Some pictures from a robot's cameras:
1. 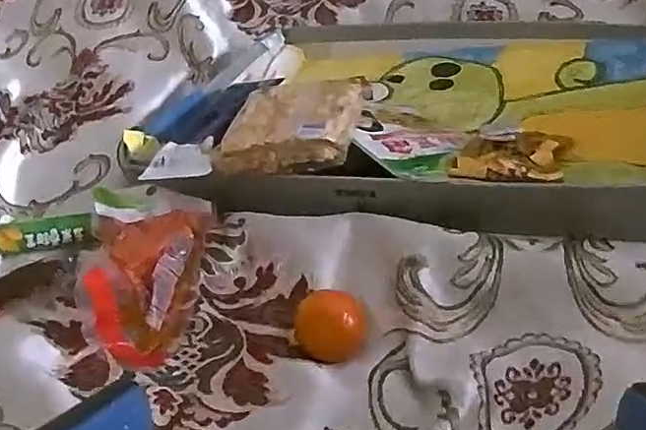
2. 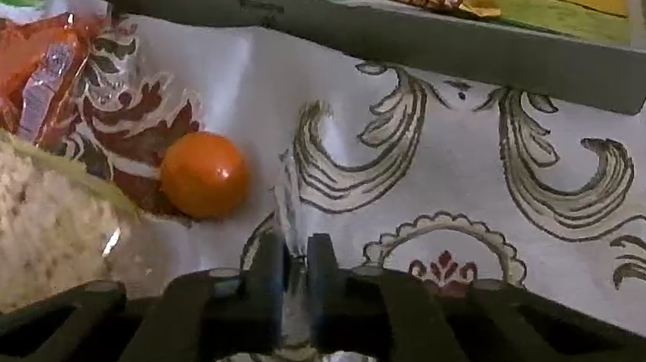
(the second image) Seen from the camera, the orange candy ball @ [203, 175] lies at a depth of 21 centimetres.
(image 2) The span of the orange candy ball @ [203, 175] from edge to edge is 4 centimetres.
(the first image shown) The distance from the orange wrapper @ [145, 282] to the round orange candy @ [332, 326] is 10 centimetres.
